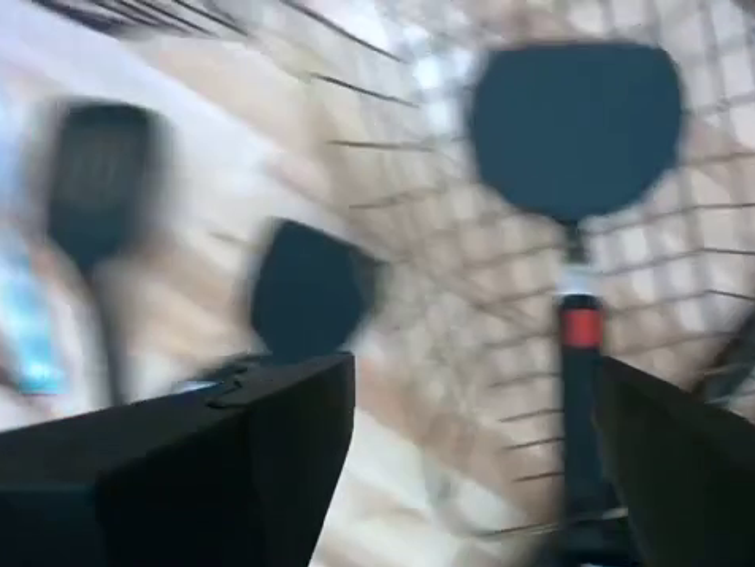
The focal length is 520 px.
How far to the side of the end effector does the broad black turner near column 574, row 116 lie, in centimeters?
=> 7.8 cm right
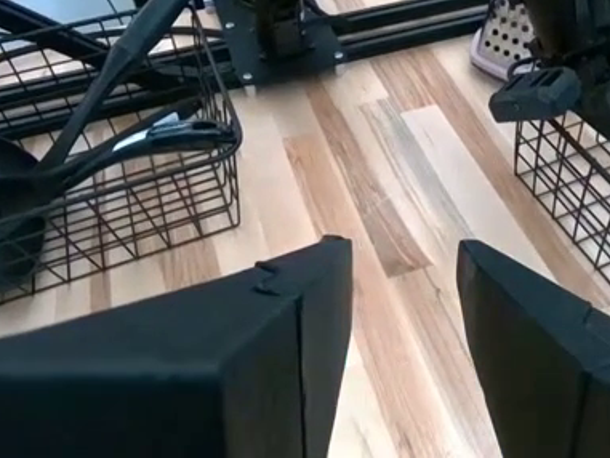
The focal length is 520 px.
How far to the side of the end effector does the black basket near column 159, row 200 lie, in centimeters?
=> 20.4 cm left
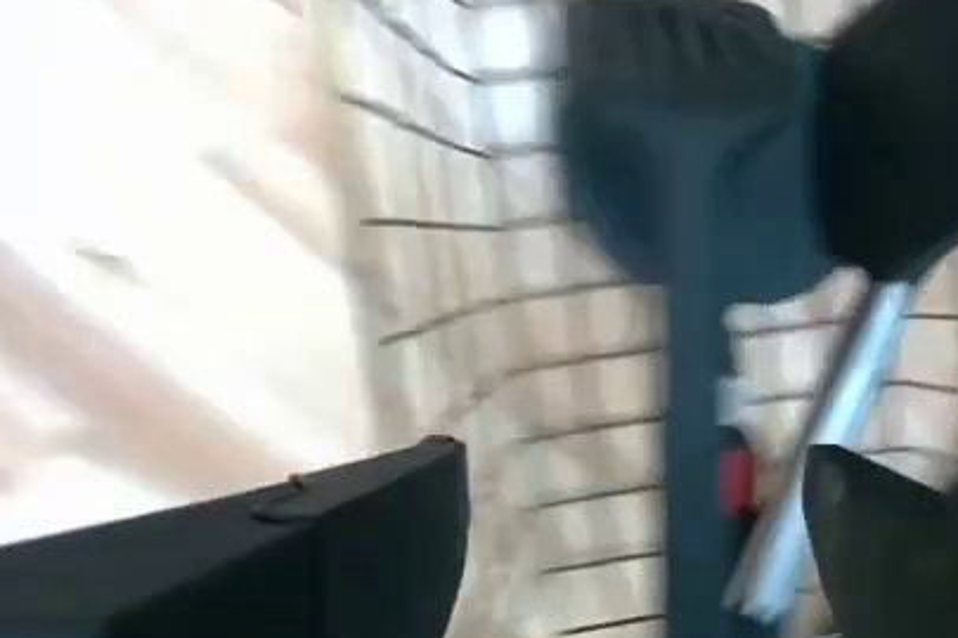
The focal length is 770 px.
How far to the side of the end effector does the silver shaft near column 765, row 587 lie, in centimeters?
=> 3.9 cm right
